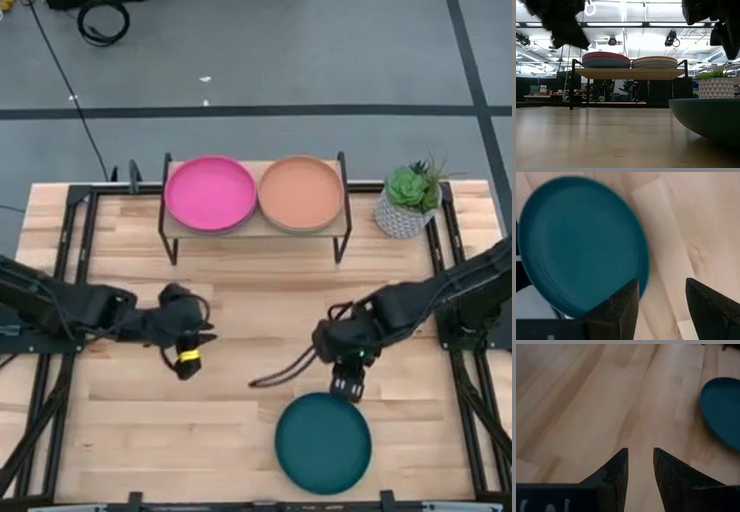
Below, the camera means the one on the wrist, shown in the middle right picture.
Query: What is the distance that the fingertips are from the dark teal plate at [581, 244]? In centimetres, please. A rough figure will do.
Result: 17
